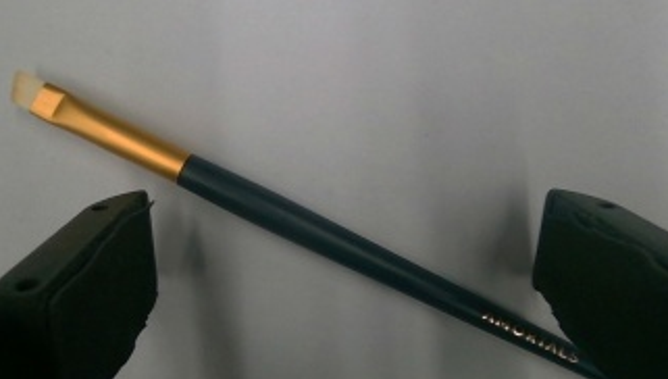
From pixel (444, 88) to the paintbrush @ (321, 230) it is 1.7 in.
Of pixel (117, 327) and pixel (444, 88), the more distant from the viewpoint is pixel (444, 88).
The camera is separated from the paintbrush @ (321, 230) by 4.0 in.
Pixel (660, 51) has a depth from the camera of 4.1 in.
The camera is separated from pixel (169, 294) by 4.1 in.
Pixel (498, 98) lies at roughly 4.1 in from the camera.
